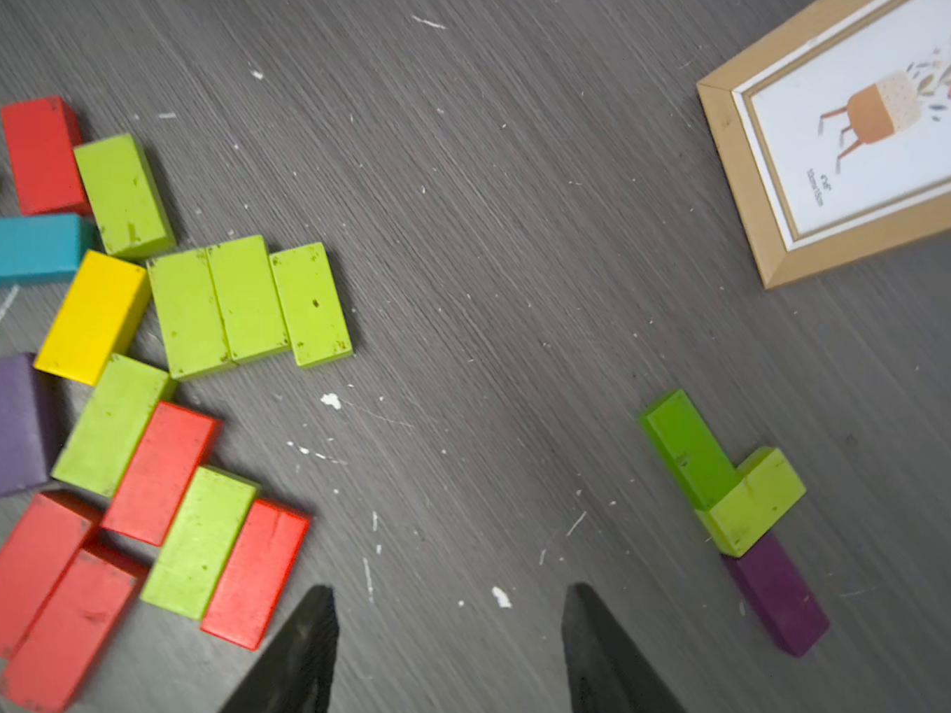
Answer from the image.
Give me the width of the red block @ (172, 450), please. I need it in millimetres. No need to be exact.
29mm
How wide should I open the fingers to get around the purple block @ (770, 581) in millimetres? No need to be exact.
32mm
Please report the distance between the lens and the long green block @ (135, 385). I need it in millimetres. No need to be exact.
232mm
Test: the lime green block @ (200, 537) width greater than 20mm? Reply YES or NO.
YES
Is the breadth of the long green block @ (135, 385) smaller than 10mm? Reply YES or NO.
NO
